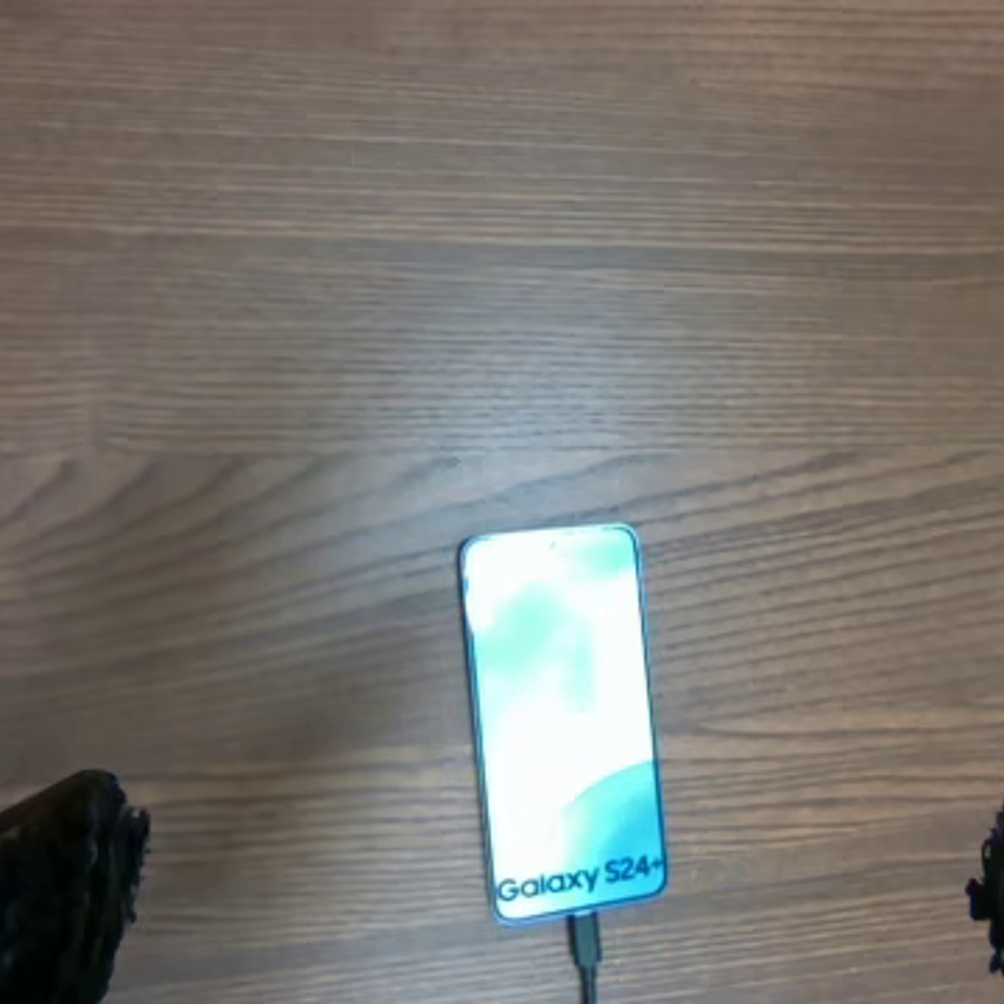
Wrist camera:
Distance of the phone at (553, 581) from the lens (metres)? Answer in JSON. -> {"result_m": 0.378}
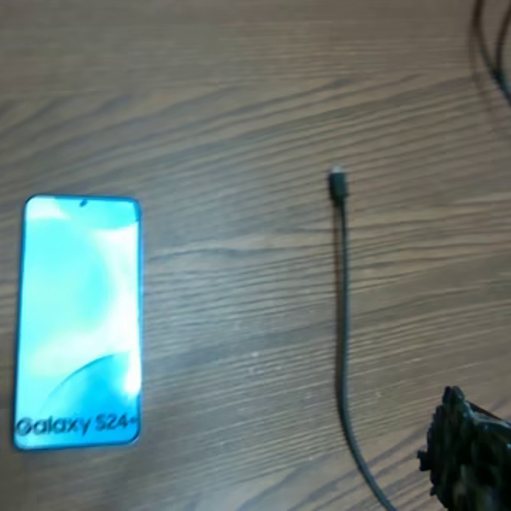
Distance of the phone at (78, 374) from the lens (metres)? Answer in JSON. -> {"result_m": 0.283}
